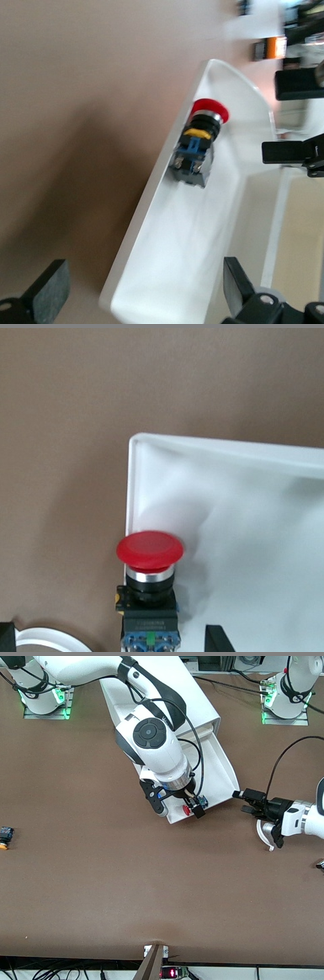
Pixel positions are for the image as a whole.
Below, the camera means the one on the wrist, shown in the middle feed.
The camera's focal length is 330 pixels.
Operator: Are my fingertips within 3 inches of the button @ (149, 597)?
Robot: Yes
